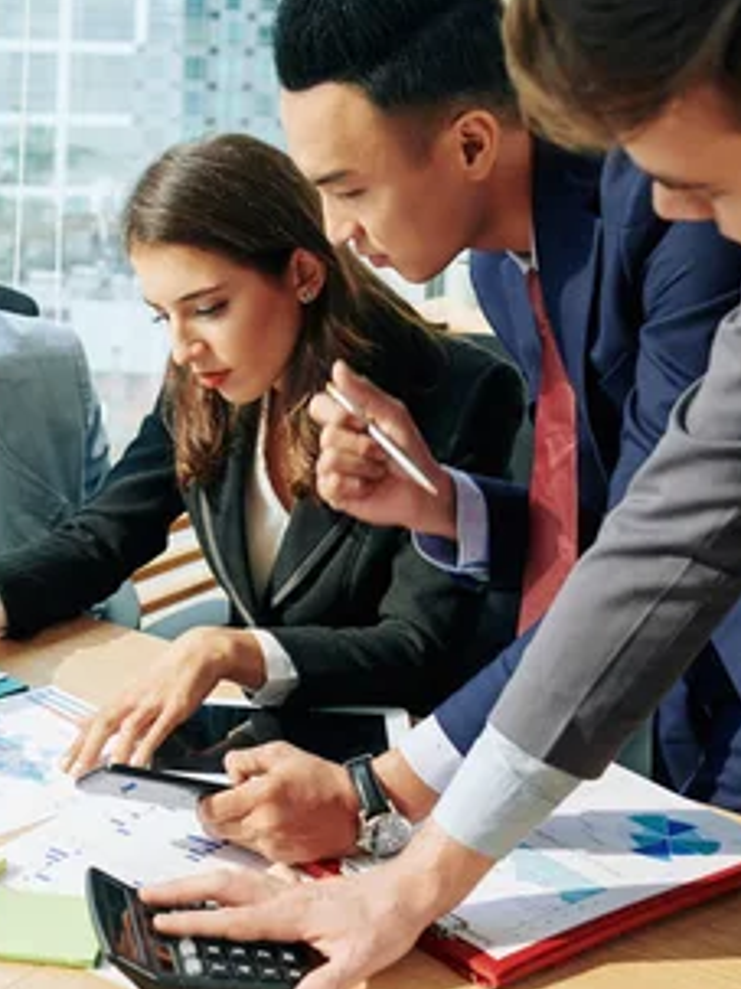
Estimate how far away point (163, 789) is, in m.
1.361
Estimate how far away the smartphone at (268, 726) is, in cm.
148.6
